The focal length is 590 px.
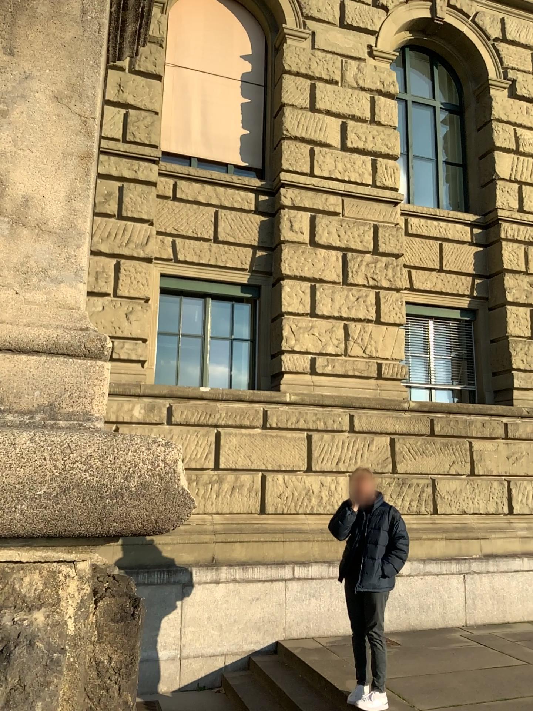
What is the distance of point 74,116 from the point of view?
3.60ft

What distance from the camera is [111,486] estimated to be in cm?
81

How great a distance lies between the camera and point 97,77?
3.73 ft

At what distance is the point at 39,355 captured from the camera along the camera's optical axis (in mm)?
980

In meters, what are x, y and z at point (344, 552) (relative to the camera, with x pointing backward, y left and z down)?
(-4.96, -0.66, 1.72)

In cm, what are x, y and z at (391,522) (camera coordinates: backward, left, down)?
(-484, -103, 142)

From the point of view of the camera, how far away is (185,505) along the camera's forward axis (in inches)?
33.5

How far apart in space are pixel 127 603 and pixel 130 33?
133cm

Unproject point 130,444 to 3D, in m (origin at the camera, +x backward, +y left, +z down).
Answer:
(-0.84, 0.19, 0.14)

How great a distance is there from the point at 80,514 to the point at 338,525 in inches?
175

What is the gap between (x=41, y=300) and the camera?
1021mm

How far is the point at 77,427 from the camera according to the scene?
881 millimetres

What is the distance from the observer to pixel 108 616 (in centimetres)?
95

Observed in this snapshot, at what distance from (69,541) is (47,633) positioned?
13 centimetres

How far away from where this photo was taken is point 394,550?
4.78m
